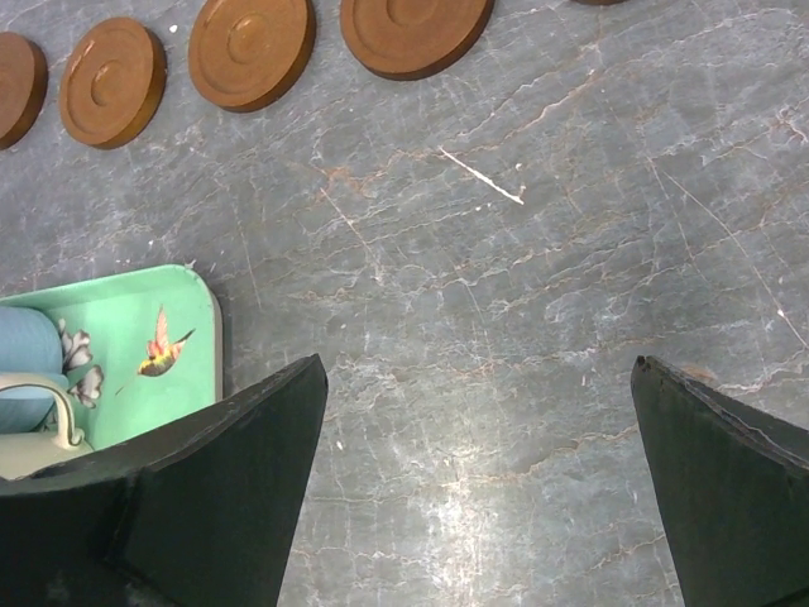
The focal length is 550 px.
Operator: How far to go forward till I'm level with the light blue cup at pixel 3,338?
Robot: About 0.146 m, forward only.
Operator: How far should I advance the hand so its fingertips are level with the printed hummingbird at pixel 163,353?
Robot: Approx. 0.140 m.
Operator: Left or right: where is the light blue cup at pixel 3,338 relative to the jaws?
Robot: Left!
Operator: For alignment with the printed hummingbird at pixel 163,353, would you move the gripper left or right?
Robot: Left!
